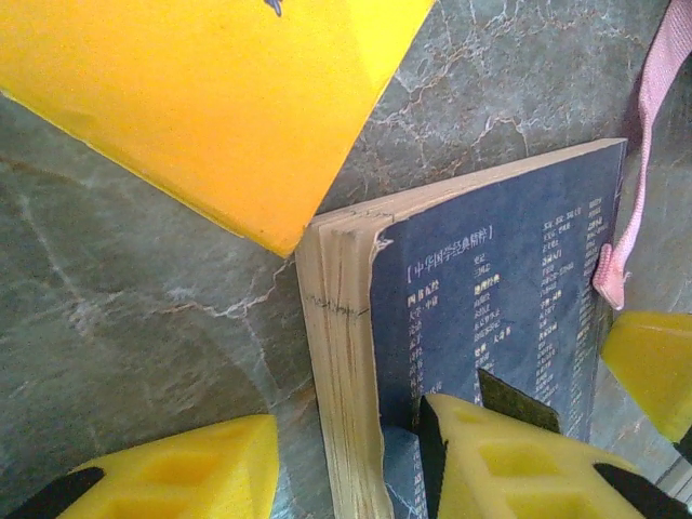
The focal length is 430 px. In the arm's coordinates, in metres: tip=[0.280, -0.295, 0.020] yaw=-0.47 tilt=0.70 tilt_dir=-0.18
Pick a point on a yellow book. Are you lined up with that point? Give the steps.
Yellow book: pixel (217, 97)
Going straight down, the gripper lands at: (346, 417)
Gap right in the image ≈ -0.026 m
Gap up in the image ≈ 0.064 m
Image right, in the arm's axes = (cos(yaw), sin(yaw)) = (cos(-0.47), sin(-0.47)) = (0.892, -0.453)
Image up, in the arm's axes = (-sin(yaw), cos(yaw)) = (0.453, 0.892)
Move = gap right × image right + gap up × image up = -0.026 × (0.892, -0.453) + 0.064 × (0.453, 0.892) = (0.006, 0.069) m
New position = tip + move = (0.280, -0.295) + (0.006, 0.069) = (0.286, -0.226) m
Length of the move = √(0.006² + 0.069²) = 0.069 m
Lined up (within 0.02 m)? 0.069 ≥ 0.02, so no
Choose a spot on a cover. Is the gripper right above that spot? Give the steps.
Cover: pixel (497, 293)
Going straight down, the gripper lands at: (346, 417)
Gap right in the image ≈ 0.041 m
Gap up in the image ≈ 0.022 m
Image right, in the arm's axes = (cos(yaw), sin(yaw)) = (cos(-0.47), sin(-0.47)) = (0.892, -0.453)
Image up, in the arm's axes = (-sin(yaw), cos(yaw)) = (0.453, 0.892)
Move = gap right × image right + gap up × image up = 0.041 × (0.892, -0.453) + 0.022 × (0.453, 0.892) = (0.047, 0.001) m
New position = tip + move = (0.280, -0.295) + (0.047, 0.001) = (0.327, -0.294) m
Length of the move = √(0.047² + 0.001²) = 0.047 m
Lined up (within 0.02 m)? 0.047 ≥ 0.02, so no
